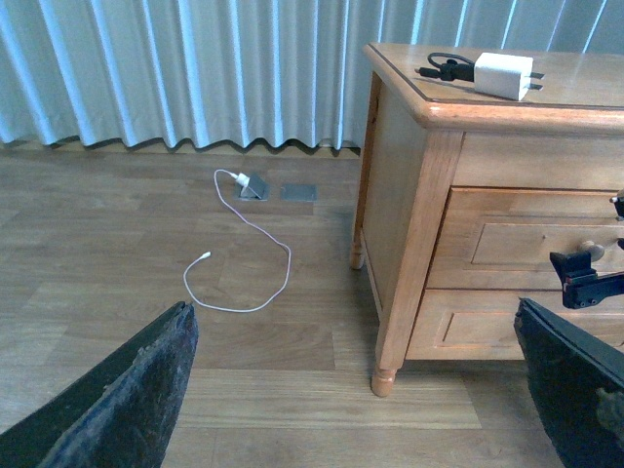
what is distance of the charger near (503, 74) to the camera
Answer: 14.4 inches.
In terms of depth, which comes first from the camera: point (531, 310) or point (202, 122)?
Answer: Point (531, 310).
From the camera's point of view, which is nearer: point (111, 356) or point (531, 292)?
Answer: Point (111, 356).
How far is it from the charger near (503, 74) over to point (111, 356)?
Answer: 16.0 inches.
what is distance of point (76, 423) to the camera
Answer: 2.4 inches.
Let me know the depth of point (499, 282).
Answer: 20.3 inches.
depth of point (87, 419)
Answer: 2.4 inches.
